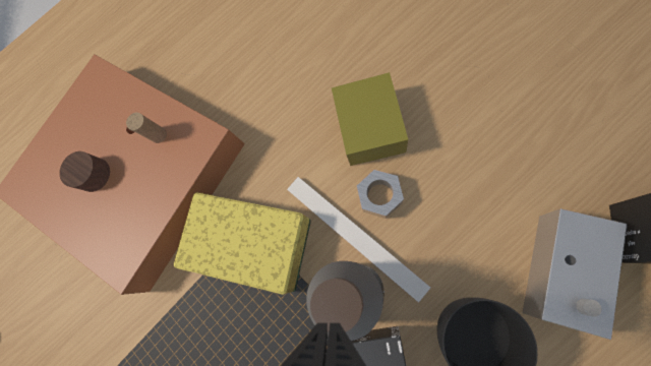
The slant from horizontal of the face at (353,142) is 0°.
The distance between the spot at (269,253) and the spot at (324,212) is 0.067m.
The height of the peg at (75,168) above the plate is 0.022m.
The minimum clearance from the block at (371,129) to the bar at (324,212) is 0.042m.
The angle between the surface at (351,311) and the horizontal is 0°.
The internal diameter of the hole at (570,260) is 0.008m.
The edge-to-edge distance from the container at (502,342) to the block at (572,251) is 0.014m.
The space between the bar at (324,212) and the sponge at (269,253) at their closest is 0.007m.
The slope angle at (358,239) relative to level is 0°.
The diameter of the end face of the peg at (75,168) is 0.035m.
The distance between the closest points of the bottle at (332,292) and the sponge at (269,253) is 0.029m.
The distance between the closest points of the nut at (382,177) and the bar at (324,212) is 0.015m.
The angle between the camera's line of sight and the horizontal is 74°.
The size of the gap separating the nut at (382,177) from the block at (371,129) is 0.015m.
